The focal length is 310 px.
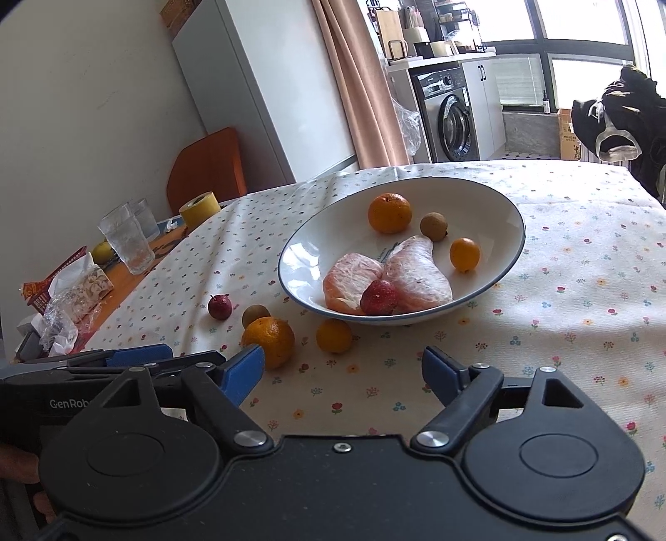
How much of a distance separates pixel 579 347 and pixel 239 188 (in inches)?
42.05

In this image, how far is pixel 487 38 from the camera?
5.937 ft

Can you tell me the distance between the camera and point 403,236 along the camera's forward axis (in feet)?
0.956

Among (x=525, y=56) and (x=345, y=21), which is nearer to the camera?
(x=345, y=21)

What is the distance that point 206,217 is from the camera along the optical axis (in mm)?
544

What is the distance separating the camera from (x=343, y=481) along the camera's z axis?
0.045 m

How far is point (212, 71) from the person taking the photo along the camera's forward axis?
921 millimetres

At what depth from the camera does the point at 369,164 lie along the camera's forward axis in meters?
1.207

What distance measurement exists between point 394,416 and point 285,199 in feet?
1.381

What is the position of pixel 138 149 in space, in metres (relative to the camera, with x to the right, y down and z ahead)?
(-0.868, -0.537, 1.036)

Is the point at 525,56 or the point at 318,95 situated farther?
the point at 525,56

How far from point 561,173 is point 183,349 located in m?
0.489

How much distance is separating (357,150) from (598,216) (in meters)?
1.060

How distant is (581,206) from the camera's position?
246mm

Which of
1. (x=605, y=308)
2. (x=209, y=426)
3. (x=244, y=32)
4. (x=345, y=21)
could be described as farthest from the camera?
(x=345, y=21)

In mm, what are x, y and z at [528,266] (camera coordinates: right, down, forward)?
(147, -7, 214)

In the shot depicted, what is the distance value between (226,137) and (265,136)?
0.203 metres

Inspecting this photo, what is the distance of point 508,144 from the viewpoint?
87.28 inches

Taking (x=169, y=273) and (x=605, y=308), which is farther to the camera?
(x=169, y=273)

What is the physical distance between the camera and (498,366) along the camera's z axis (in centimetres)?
16.2

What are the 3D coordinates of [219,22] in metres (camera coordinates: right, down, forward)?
(-0.414, -0.852, 0.721)

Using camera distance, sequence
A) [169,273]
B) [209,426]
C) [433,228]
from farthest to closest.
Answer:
[169,273] > [433,228] > [209,426]

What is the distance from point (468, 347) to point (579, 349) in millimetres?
74
